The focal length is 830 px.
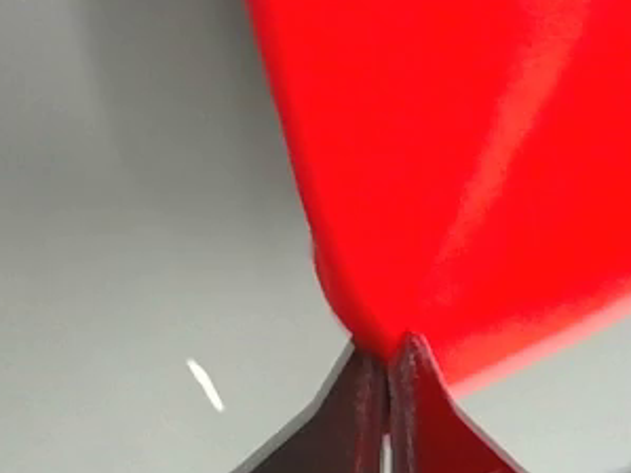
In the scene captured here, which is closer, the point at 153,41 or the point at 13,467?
the point at 153,41

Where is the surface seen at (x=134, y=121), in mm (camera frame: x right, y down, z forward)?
(-35, -22, 165)

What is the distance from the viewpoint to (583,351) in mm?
253

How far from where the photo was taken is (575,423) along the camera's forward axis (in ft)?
0.89

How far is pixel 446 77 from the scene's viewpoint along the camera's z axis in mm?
165

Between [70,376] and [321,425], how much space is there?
0.346 ft

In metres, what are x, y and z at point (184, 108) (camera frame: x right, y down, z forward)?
(-0.026, -0.025, 0.168)

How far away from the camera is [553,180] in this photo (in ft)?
0.57

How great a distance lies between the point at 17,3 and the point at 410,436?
0.10 m

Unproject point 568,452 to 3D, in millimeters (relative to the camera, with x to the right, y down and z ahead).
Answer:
(88, 75, 278)

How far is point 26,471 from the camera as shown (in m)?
0.20

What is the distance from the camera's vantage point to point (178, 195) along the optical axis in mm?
176

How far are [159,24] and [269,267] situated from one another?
6.2cm

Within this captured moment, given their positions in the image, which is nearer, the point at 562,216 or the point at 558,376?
the point at 562,216

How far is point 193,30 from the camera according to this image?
0.527 feet

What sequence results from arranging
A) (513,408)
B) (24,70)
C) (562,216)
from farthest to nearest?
(513,408), (562,216), (24,70)

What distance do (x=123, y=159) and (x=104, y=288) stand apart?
0.03 metres

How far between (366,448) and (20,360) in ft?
0.37

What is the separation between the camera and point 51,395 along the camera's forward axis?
18.9 cm

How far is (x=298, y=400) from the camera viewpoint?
0.716 ft

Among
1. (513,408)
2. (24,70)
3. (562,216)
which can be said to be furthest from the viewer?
(513,408)

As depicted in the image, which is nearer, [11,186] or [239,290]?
[11,186]

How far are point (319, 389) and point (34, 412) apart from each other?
0.07 m
